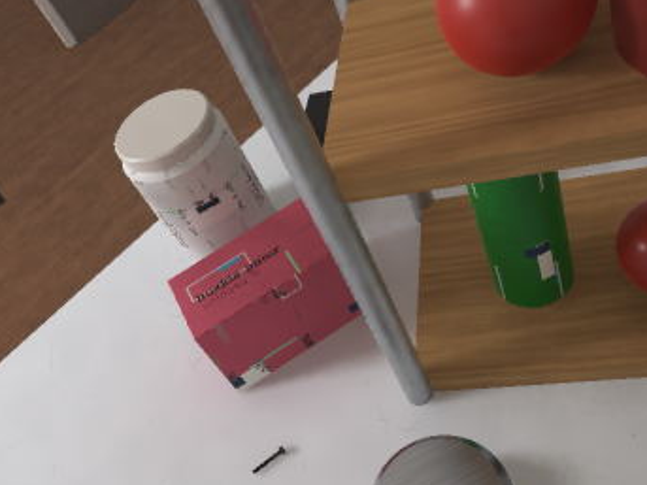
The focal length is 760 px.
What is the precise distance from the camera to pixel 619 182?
551 millimetres

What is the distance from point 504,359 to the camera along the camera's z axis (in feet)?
1.60

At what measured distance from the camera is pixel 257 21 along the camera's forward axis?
299 mm

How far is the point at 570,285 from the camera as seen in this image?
1.644 ft

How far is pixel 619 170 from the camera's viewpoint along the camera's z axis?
0.58m

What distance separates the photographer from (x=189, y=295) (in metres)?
0.54

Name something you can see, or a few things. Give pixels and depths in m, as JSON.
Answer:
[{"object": "can", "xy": [525, 236], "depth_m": 0.449}, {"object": "jar", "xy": [191, 170], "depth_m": 0.567}, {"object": "box", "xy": [265, 297], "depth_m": 0.518}]

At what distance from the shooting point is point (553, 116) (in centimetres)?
34.4

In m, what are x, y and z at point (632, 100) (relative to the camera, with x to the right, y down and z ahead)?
(0.136, -0.062, 0.333)

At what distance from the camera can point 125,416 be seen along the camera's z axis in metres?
0.59

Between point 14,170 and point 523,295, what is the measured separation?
2.54 m

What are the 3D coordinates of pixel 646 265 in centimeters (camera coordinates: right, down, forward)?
(19.1, 1.3, 44.8)
